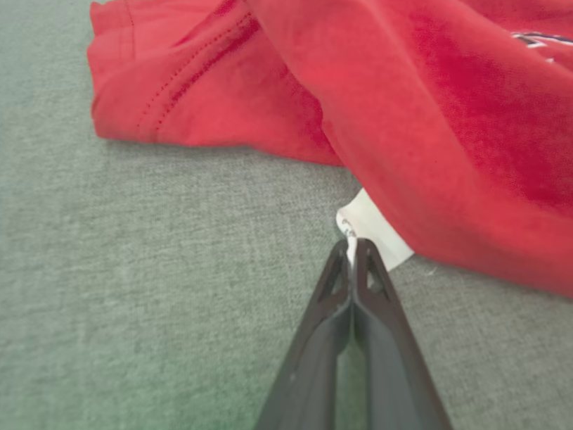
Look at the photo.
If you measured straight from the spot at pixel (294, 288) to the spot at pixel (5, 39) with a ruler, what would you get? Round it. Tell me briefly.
It comes to 8 inches.
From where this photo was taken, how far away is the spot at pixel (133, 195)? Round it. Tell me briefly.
5 inches, roughly.
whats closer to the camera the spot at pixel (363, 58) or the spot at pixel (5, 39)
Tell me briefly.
Closer: the spot at pixel (363, 58)
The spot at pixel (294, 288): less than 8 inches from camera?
yep
